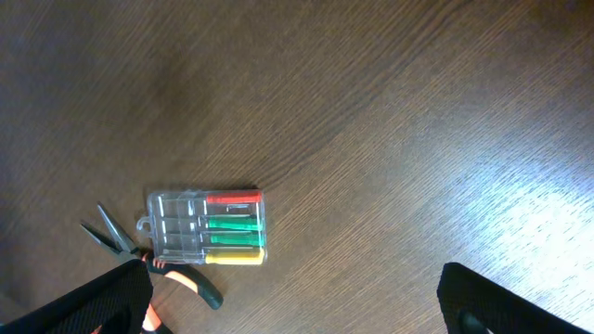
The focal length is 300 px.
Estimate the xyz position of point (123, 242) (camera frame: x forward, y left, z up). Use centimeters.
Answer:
(31.6, 18.0, -8.1)

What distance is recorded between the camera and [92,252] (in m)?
0.324

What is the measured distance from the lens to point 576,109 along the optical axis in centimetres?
24.8

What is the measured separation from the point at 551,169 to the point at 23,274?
55.0cm

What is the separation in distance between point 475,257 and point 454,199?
0.059 meters

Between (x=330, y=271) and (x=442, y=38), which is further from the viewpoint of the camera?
(x=330, y=271)

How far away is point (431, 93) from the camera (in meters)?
0.259

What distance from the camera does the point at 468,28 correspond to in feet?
0.811

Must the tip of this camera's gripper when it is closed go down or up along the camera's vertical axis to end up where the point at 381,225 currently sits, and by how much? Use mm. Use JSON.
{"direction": "down", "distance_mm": 22}

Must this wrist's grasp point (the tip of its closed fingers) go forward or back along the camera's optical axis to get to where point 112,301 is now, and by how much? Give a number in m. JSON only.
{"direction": "back", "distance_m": 0.019}

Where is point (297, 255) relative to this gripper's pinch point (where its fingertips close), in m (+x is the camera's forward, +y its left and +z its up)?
(0.203, -0.003, -0.054)

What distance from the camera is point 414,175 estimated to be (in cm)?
27.2

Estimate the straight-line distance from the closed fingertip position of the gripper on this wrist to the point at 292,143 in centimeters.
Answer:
19.3

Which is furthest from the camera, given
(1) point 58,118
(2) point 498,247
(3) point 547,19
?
(1) point 58,118

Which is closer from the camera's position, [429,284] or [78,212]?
[429,284]

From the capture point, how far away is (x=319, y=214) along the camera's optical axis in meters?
0.288

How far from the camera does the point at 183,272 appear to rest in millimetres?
305

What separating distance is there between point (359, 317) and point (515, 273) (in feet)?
0.494

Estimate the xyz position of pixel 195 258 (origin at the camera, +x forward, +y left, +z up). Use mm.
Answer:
(304, 100, -94)

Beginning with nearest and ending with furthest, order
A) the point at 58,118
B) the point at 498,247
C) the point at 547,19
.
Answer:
the point at 547,19 → the point at 498,247 → the point at 58,118

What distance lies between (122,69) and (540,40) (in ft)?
1.207

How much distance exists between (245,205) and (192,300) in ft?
0.414

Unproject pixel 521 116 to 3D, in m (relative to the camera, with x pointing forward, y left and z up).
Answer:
(0.253, -0.193, 0.042)

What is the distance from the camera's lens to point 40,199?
0.321m

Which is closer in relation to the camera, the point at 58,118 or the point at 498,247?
the point at 498,247

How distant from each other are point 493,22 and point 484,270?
0.218m

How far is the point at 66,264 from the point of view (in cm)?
33.1
